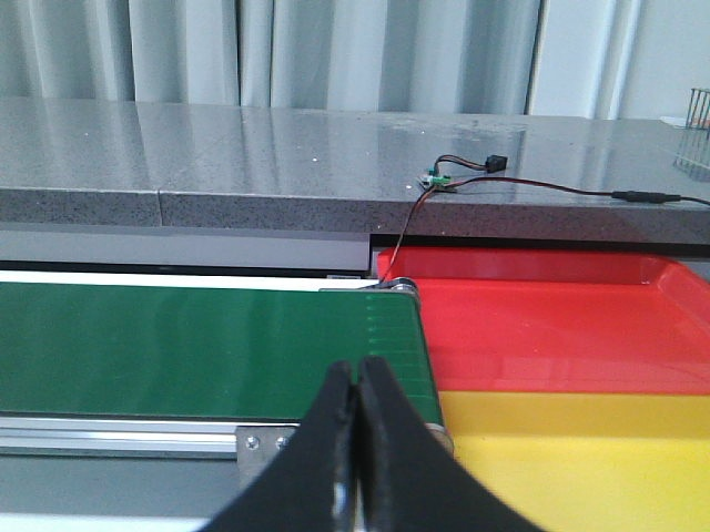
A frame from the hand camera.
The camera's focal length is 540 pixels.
Prompt: between pixel column 518, row 315 and pixel column 308, row 323 which is further from camera
Response: pixel column 518, row 315

Prompt: At what distance from the camera does pixel column 468, row 287 appear? (Unit: cm) Leave out the unit.
Response: 58.4

Prompt: How far from the camera would you say pixel column 450, row 396 is? (Unit: cm) Leave out the unit.
Response: 37.5

Prompt: Tell me the depth offset from pixel column 227, row 453 to pixel column 323, row 42. (Unit: cm) Leave out the unit.
Response: 80.8

